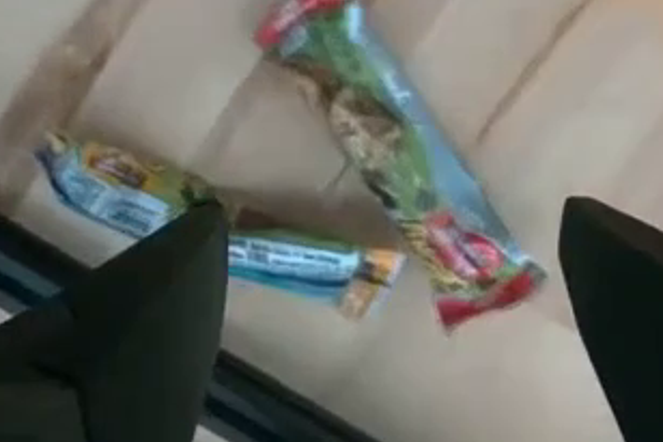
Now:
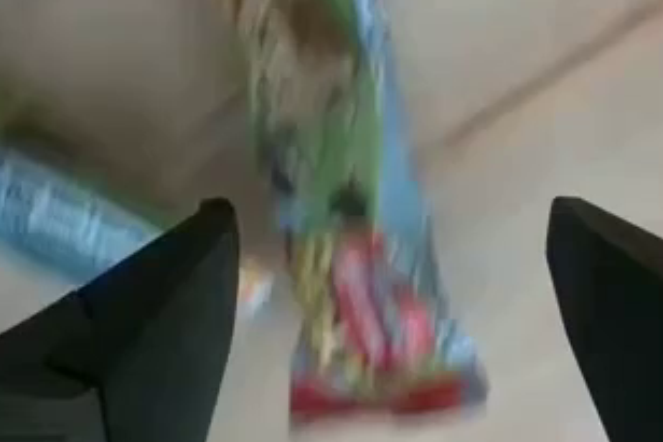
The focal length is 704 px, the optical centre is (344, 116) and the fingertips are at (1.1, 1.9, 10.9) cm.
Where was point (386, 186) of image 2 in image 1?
[444, 181]
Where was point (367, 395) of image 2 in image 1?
[480, 297]
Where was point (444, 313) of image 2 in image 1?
[510, 238]
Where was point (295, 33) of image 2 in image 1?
[363, 120]
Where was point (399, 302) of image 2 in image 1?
[473, 244]
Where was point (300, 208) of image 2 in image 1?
[401, 212]
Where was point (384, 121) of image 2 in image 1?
[428, 148]
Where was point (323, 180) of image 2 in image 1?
[407, 193]
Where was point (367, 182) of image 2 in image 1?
[430, 185]
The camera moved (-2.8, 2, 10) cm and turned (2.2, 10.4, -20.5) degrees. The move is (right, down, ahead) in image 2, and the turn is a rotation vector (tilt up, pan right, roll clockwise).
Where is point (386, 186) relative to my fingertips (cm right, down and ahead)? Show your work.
In image 1: (444, 181)
Lens distortion: small
Corrected for the turn = (444, 181) rotated by (-2.2, -10.4, 20.5) degrees = (285, 216)
Disparity in x = 285 - 386 = -101 px
Pixels from centre = 285 - 344 = -59 px
Depth = (focal length * move right - pixels from centre * move ahead) / disparity = (704 * (-2.8) - (-59) * 10) / (-101) = (-1971.2 - (-590)) / (-101) = -1381.2 / (-101) = 13.7 cm
Right of the camera = (x - centre x) * depth / focal length = (386 - 344) * 13.7 / 704 = 0.8 cm
Down from the camera = (y - centre y) * depth / focal length = (186 - 116) * 13.7 / 704 = 1.4 cm
Offset = (right, down, depth) - fingertips = (0.8, 1.4, 13.7) - (1.1, 1.9, 10.9) = (-0.3, -0.5, 2.8) cm
If I closed now, would that point be between the fingertips? no
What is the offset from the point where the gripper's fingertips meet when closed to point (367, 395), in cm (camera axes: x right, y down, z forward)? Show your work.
In image 1: (480, 297)
Lens distortion: small
Corrected for the turn = (480, 297) rotated by (-2.2, -10.4, 20.5) degrees = (278, 337)
Disparity in x = 278 - 367 = -89 px
Pixels from centre = 278 - 344 = -66 px
Depth = (focal length * move right - pixels from centre * move ahead) / disparity = (704 * (-2.8) - (-66) * 10) / (-89) = (-1971.2 - (-660)) / (-89) = -1311.2 / (-89) = 14.7 cm
Right of the camera = (x - centre x) * depth / focal length = (367 - 344) * 14.7 / 704 = 0.5 cm
Down from the camera = (y - centre y) * depth / focal length = (395 - 116) * 14.7 / 704 = 5.8 cm
Offset = (right, down, depth) - fingertips = (0.5, 5.8, 14.7) - (1.1, 1.9, 10.9) = (-0.6, 3.9, 3.8) cm
If I closed now, would that point be between the fingertips? no
